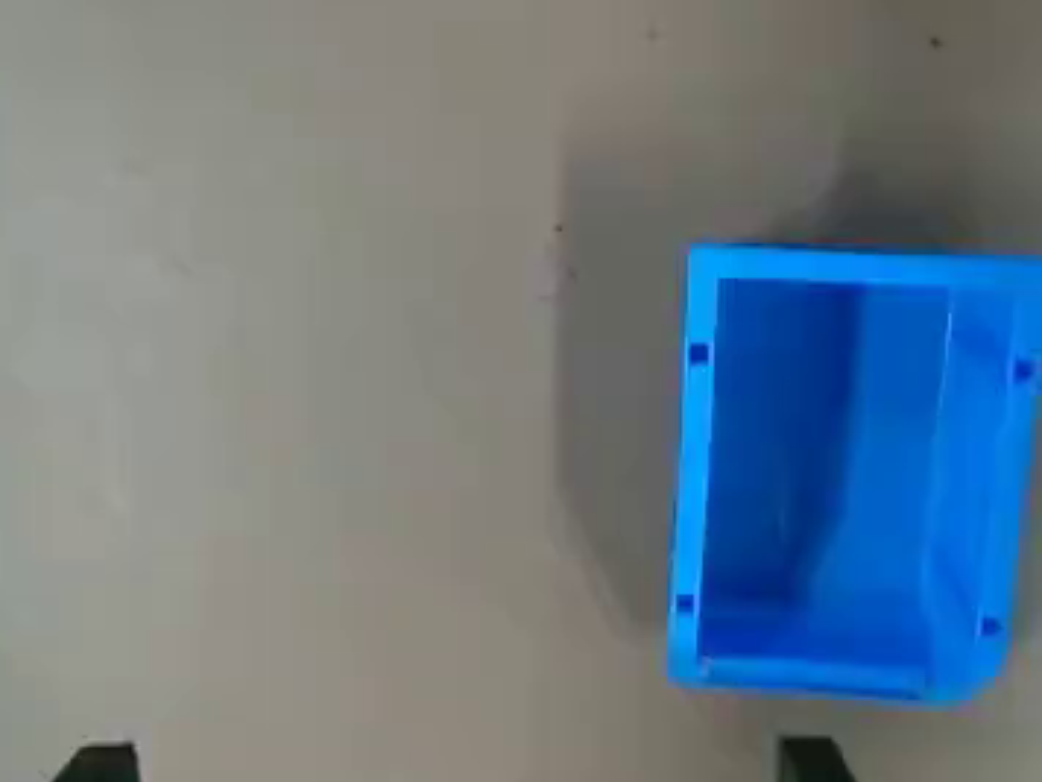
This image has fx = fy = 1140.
- I'm curious, is the blue storage box @ <861, 385> wider than 8 cm? Answer in JSON.
- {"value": true}
- For the blue storage box @ <861, 385> to end up horizontally centred in the image, which way sideways does it need to move? Answer in JSON.
- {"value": "left"}
